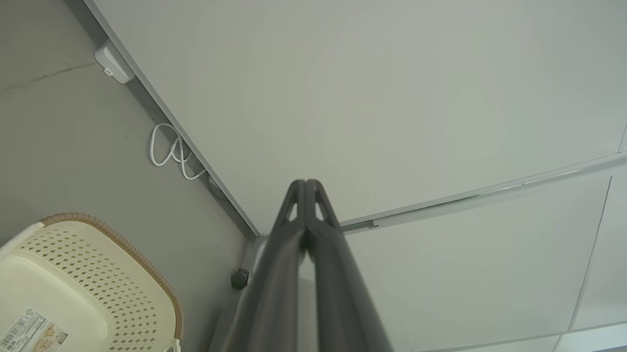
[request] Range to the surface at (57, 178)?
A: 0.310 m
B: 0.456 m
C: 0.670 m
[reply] B
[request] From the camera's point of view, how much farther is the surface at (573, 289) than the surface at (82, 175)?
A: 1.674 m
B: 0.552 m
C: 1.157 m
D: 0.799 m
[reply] B
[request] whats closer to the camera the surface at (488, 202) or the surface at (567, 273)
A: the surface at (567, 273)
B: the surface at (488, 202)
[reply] B
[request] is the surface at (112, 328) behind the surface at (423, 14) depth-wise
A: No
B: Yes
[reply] A
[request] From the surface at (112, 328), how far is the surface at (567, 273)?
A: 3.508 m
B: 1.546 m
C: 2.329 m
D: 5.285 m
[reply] B
